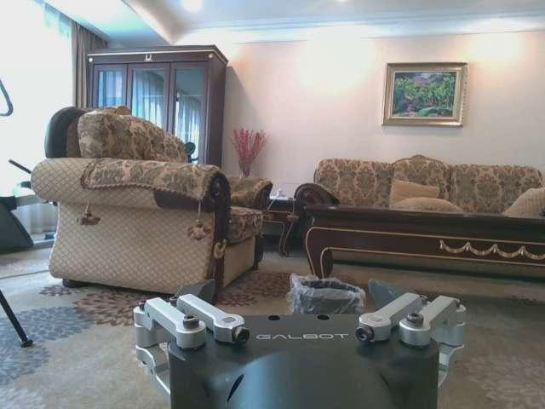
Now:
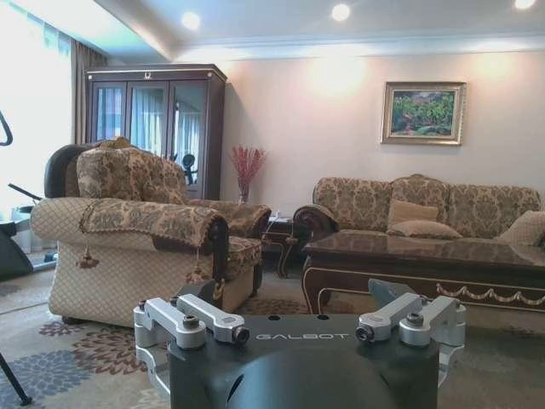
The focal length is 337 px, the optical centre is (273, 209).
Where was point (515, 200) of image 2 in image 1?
[517, 179]
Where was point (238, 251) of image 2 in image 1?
[239, 215]
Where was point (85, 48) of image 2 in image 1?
[86, 32]
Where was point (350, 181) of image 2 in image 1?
[351, 162]
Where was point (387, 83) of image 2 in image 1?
[388, 65]
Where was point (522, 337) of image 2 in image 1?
[525, 304]
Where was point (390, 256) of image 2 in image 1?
[395, 213]
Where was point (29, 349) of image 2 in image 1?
[29, 305]
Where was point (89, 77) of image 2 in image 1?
[90, 60]
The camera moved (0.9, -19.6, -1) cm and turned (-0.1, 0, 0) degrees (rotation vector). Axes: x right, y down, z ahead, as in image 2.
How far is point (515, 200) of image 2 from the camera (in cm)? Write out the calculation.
Same point in image 1: (517, 179)
Lens distortion: small
Without the rotation = (517, 179) rotated by (0.1, 0, 0) degrees = (517, 178)
Parallax in y = 178 - 200 = -22 px
Pixels from centre = 178 - 209 = -31 px
Depth = (focal length * move down - pixels from centre * move ahead) / parallax = (337 * (-19.6) - (-31) * (-1)) / (-22) = (-6605.2 - 31) / (-22) = -6636.2 / (-22) = 301.6 cm
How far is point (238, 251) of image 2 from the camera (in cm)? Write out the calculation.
Same point in image 1: (239, 215)
Lens distortion: small
Without the rotation = (239, 215) rotated by (0.1, 0, 0) degrees = (239, 214)
Parallax in y = 214 - 251 = -37 px
Pixels from centre = 214 - 209 = 5 px
Depth = (focal length * move down - pixels from centre * move ahead) / parallax = (337 * (-19.6) - 5 * (-1)) / (-37) = (-6605.2 - (-5)) / (-37) = -6600.2 / (-37) = 178.4 cm
